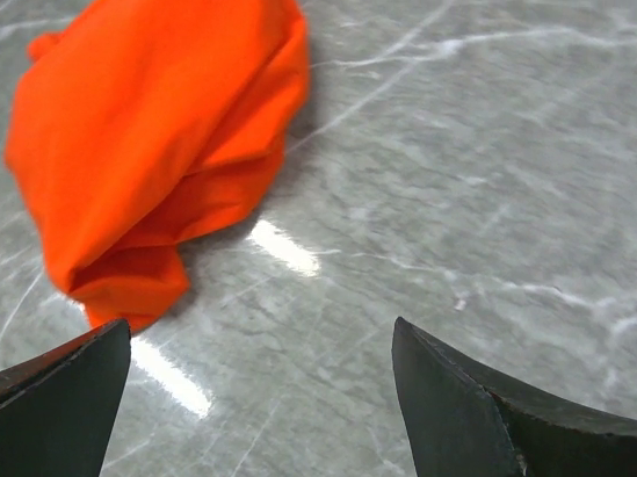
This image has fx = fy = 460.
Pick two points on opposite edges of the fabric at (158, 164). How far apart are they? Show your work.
Real size: about 19.5 cm
Edge pixels: (7, 164), (280, 164)
Size in pixels = 280 - 7 = 273 px
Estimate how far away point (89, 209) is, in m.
0.264
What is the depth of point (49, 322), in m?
0.337
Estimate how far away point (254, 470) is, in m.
0.286
